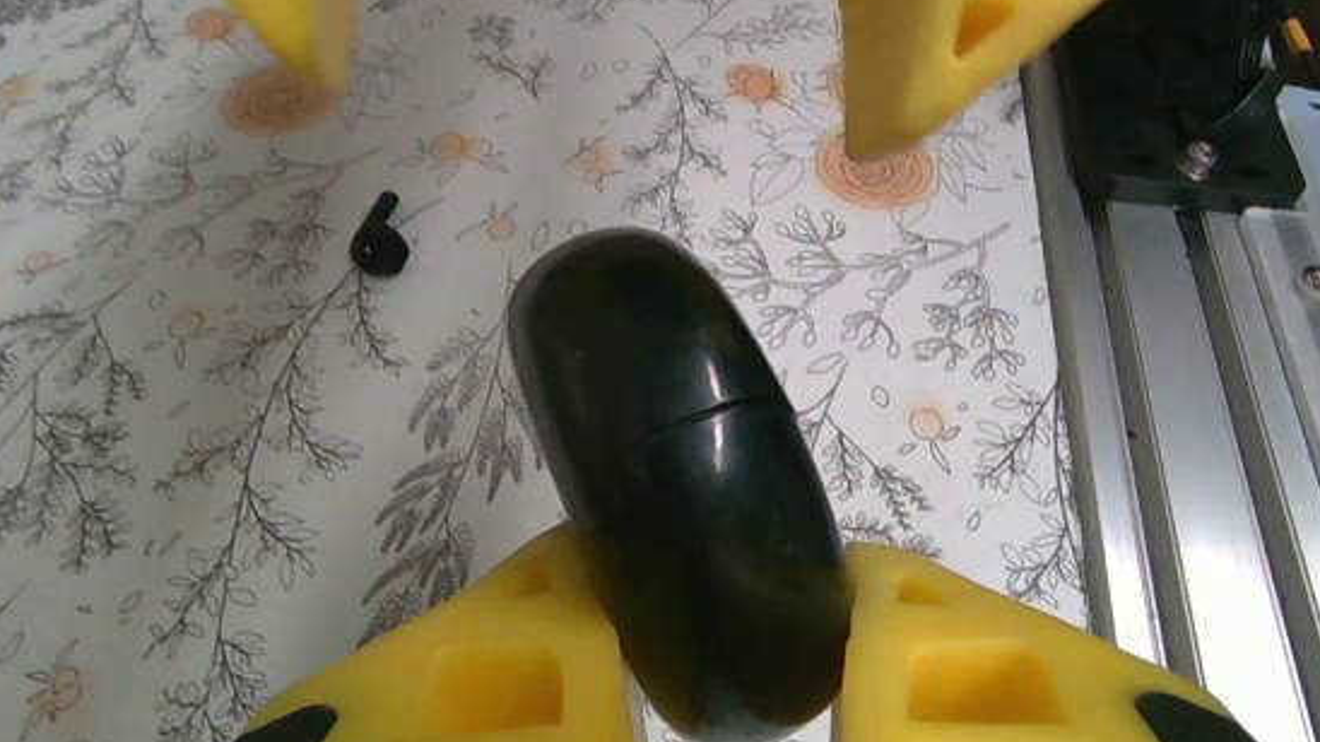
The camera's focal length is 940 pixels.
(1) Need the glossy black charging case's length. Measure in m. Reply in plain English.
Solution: Measured along its longest side, the glossy black charging case is about 0.043 metres.
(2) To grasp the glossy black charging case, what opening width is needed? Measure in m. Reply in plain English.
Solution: To grasp the glossy black charging case, the gripper must open about 0.018 metres.
